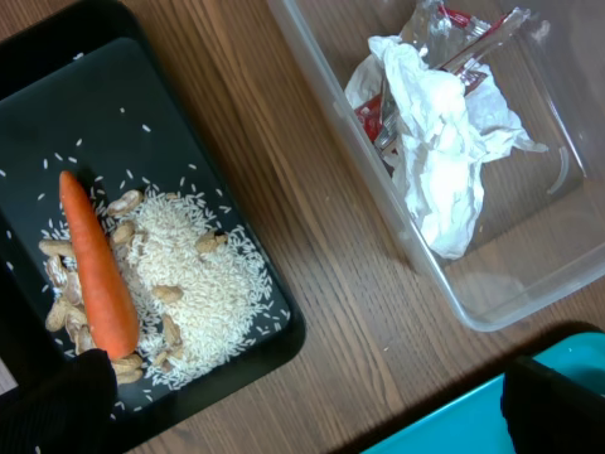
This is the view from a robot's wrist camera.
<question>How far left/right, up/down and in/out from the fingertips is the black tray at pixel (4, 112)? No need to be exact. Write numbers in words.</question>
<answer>Twenty-two centimetres left, two centimetres up, twenty-three centimetres forward</answer>
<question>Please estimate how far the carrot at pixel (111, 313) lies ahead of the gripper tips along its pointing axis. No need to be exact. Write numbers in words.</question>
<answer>Sixteen centimetres</answer>
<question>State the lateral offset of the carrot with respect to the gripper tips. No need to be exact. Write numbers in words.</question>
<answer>Fourteen centimetres left</answer>
